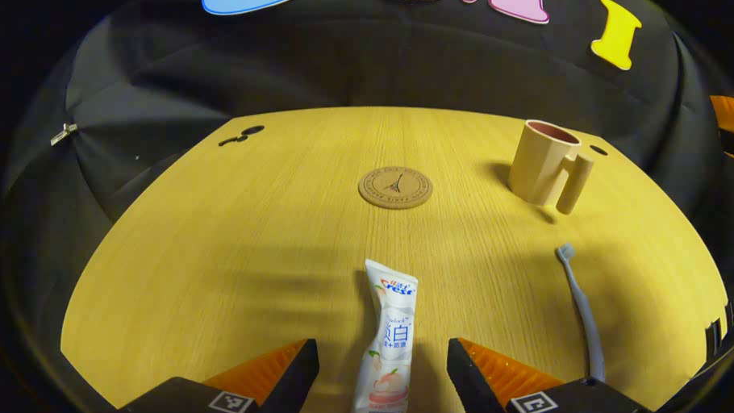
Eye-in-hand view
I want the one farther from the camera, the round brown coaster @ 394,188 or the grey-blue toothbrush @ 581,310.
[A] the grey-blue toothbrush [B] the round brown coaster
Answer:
[B]
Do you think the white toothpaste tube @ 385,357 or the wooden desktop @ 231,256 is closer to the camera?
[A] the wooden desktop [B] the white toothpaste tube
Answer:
[B]
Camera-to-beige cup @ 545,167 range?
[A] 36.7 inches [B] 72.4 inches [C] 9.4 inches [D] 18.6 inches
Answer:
[C]
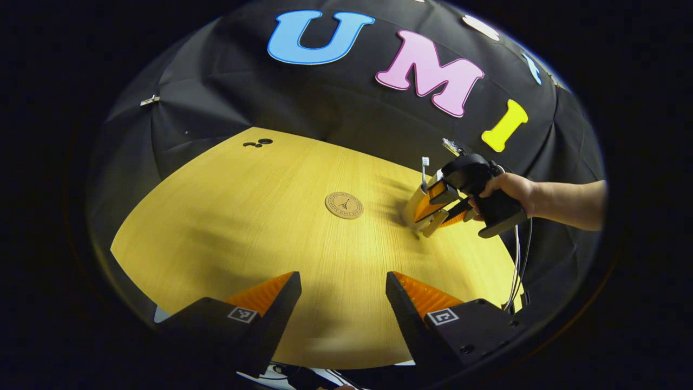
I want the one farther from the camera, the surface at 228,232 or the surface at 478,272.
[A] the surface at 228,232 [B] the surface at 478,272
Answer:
[B]
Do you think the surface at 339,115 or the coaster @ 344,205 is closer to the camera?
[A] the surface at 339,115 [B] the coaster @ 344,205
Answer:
[B]
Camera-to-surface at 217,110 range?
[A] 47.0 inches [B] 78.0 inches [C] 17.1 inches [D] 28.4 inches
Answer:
[C]
